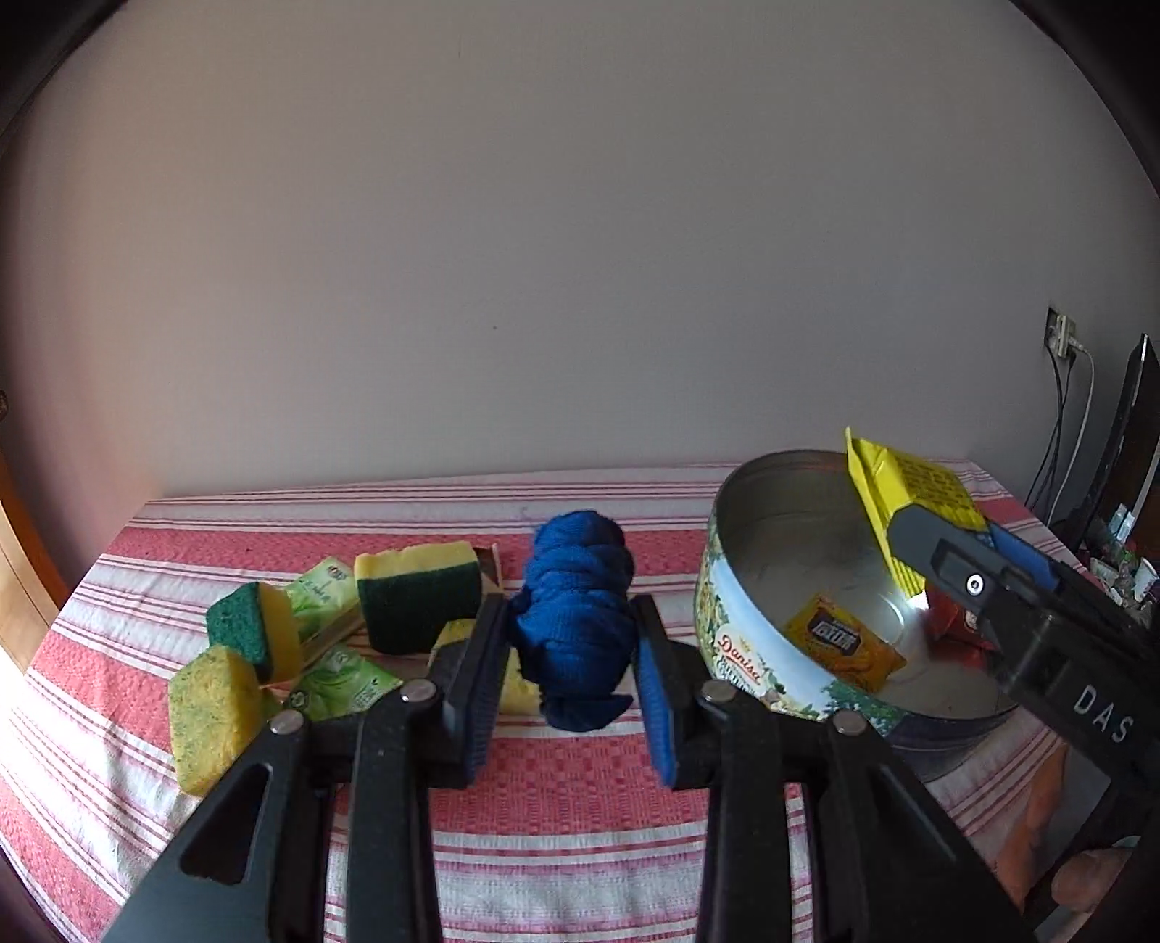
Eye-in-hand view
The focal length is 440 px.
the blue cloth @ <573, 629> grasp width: 2.8 centimeters
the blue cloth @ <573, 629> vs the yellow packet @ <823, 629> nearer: the blue cloth
